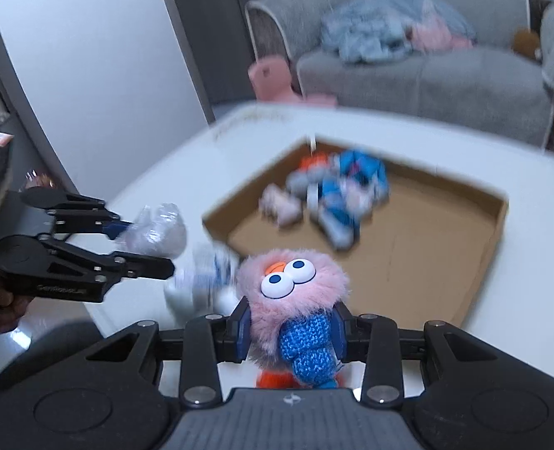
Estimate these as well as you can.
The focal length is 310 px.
Could you work out the distance between the spot at pixel (225, 129) and the pink plush at (293, 282)?
A) 64.0 inches
B) 40.6 inches
C) 100.7 inches
D) 25.8 inches
D)
Please report the distance between the lens and the pink plush at (293, 282).
A) 5.1 inches
B) 1.8 inches
C) 3.0 inches
D) 1.1 inches
A)
What's the depth of the spot at pixel (437, 3) in this frame?
A) 43.6 inches
B) 11.7 inches
C) 28.1 inches
D) 18.1 inches
A)
Is it the case that the spot at pixel (541, 310) lies farther from the camera than the spot at pixel (166, 39)?
A) Yes
B) No
B)
Estimate depth: the spot at pixel (79, 11).
A) 72.2 inches
B) 35.9 inches
B)
Quick one: depth of the spot at pixel (225, 129)?
A) 28.3 inches
B) 55.2 inches
C) 107.6 inches
D) 14.5 inches
A)
Compute the depth difference, the spot at pixel (343, 129) minus the spot at pixel (348, 372).
A) 6.5 inches
B) 13.7 inches
B)
